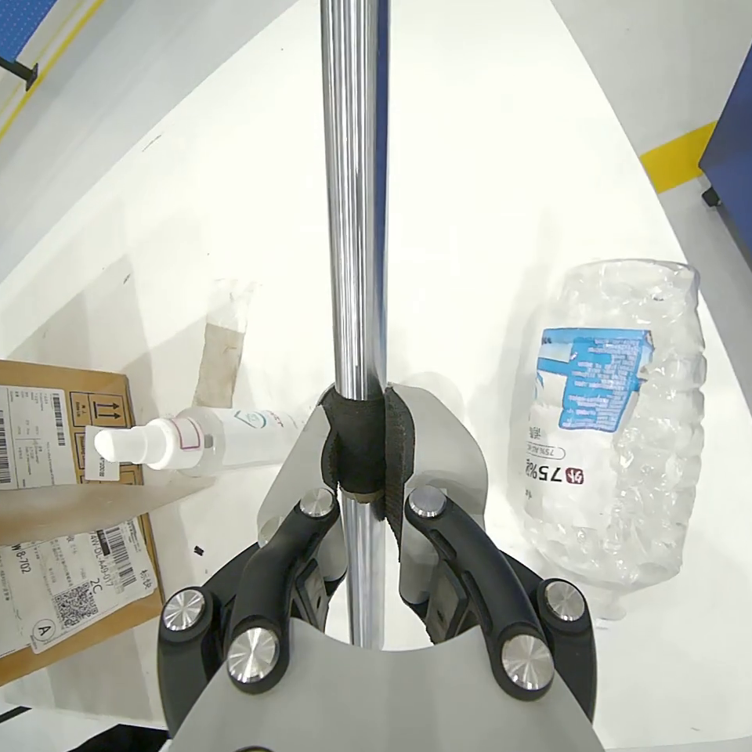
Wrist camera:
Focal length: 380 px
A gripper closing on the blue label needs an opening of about 4.3 cm.
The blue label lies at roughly 15.4 cm from the camera.
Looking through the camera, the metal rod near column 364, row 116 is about 8.4 cm away.
